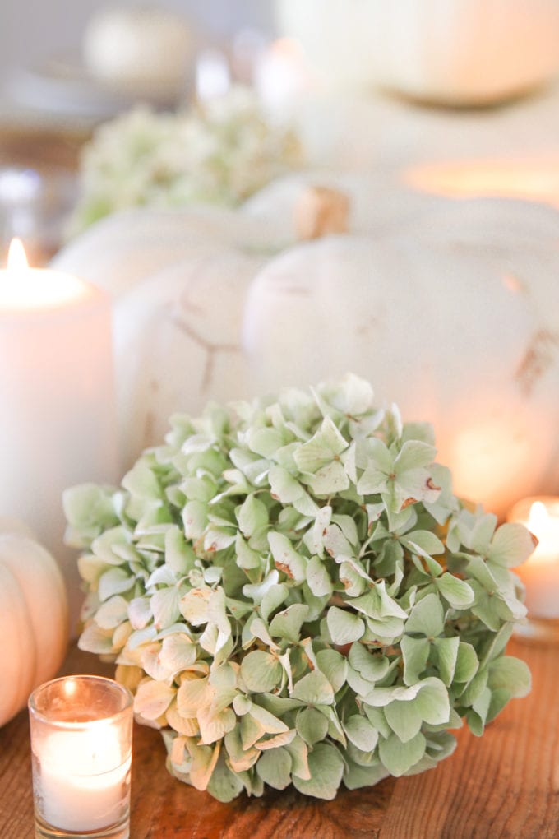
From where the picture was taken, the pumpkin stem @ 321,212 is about 998 mm away.
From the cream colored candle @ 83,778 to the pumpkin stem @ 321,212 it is 429 mm.
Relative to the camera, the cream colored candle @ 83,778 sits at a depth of 699 mm.
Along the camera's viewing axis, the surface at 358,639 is 725 mm out.
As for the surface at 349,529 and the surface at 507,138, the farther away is the surface at 507,138.
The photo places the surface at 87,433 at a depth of 872 mm.
